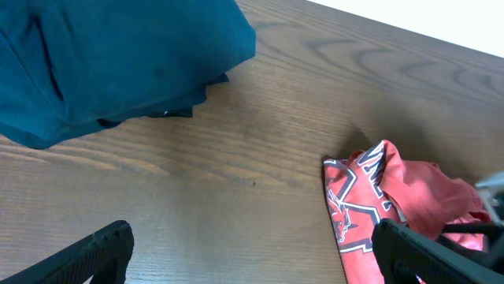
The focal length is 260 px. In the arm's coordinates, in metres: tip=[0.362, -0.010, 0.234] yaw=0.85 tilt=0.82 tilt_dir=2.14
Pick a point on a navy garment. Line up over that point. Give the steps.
Navy garment: pixel (109, 61)
Spot straight below the gripper: (195, 228)
Error right in the picture ≈ -0.100 m
Error up in the picture ≈ 0.144 m
Picture right, in the arm's axes = (cos(yaw), sin(yaw)) = (cos(0.85), sin(0.85)) = (0.660, 0.751)
Picture up, in the arm's axes = (-sin(yaw), cos(yaw)) = (-0.751, 0.660)
Move = error right * picture right + error up * picture up = -0.100 * (0.660, 0.751) + 0.144 * (-0.751, 0.660) = (-0.174, 0.020) m
New position = tip + move = (0.362, -0.010) + (-0.174, 0.020) = (0.188, 0.010) m
Length of the move = sqrt((-0.174)^2 + 0.020^2) = 0.175 m
Lined up before moving (within 0.02 m)? 0.175 >= 0.02, so no
